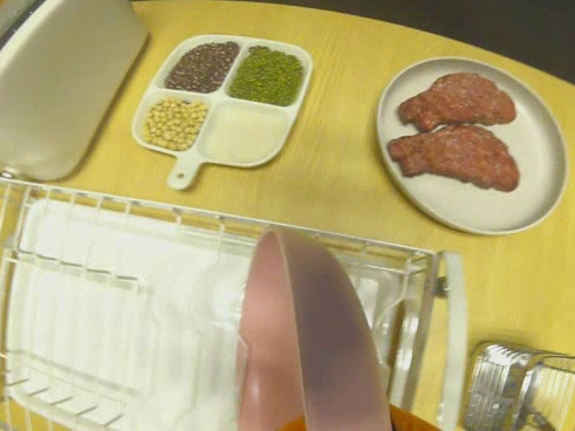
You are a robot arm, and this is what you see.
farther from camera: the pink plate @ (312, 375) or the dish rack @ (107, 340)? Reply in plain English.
It would be the dish rack.
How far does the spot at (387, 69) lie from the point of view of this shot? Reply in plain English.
The camera is 379 mm from the spot at (387, 69).
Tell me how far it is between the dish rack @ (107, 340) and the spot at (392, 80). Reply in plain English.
~385 mm
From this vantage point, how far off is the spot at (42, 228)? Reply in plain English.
Roughly 343 mm.
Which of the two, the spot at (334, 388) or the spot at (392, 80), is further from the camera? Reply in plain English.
The spot at (392, 80) is deeper.
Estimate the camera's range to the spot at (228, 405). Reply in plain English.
That's 288 mm.
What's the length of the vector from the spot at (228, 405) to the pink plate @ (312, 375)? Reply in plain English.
They're about 249 mm apart.
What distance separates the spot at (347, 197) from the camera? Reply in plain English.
Its depth is about 338 mm.
